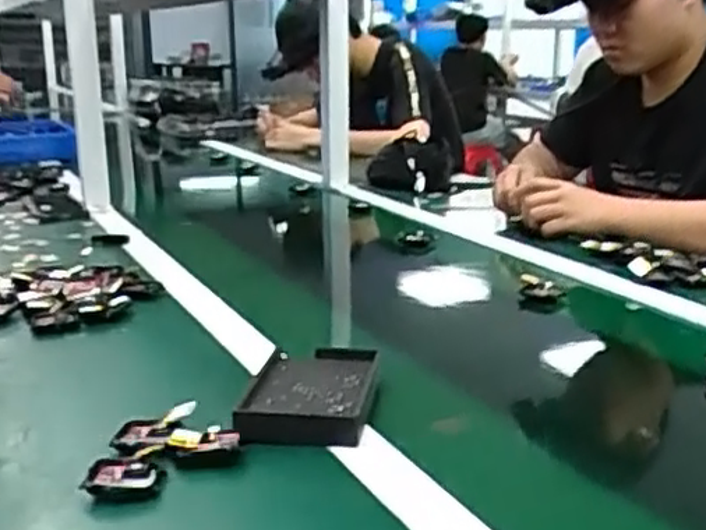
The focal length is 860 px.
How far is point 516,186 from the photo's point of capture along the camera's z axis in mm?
1214

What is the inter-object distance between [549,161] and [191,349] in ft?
3.030

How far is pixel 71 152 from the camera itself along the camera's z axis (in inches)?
69.96

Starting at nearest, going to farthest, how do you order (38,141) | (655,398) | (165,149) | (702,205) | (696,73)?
(702,205)
(696,73)
(655,398)
(38,141)
(165,149)

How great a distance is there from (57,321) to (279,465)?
377 mm

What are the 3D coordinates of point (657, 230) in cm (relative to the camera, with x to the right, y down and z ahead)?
(40.3, -4.5, 111.7)

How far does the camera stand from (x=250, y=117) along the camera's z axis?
2.164 meters

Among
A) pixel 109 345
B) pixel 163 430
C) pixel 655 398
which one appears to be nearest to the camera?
pixel 163 430

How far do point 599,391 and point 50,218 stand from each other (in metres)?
0.912

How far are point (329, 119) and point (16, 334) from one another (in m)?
1.099

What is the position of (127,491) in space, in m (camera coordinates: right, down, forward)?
(-0.139, 0.140, 0.533)

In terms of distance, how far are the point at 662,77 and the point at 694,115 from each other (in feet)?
0.255

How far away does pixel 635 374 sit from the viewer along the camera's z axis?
4.604 feet

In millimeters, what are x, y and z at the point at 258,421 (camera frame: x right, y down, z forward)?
(-65, 109, 593)

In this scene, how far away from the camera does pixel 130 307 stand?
2.843ft

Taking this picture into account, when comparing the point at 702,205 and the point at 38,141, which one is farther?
the point at 38,141

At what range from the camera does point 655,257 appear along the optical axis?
1.034 meters

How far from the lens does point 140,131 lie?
2576 mm

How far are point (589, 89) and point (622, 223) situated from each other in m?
0.357

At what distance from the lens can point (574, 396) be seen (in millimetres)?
1434

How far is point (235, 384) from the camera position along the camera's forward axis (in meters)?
0.708

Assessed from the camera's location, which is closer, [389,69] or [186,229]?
[389,69]

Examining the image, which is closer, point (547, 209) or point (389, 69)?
point (547, 209)
